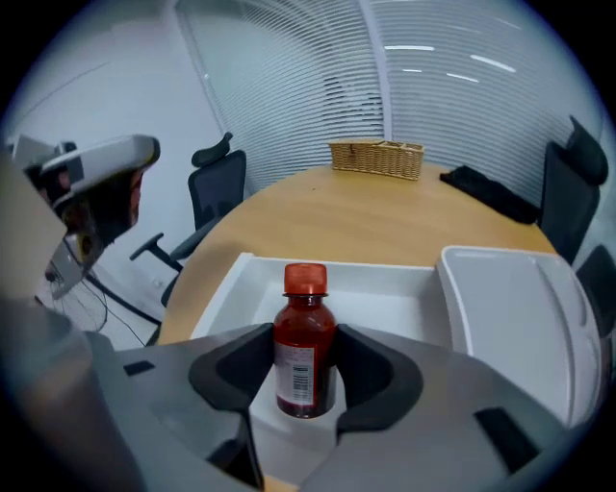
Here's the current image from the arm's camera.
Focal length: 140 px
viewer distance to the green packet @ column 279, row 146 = not in frame
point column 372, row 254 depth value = 7.9 inches
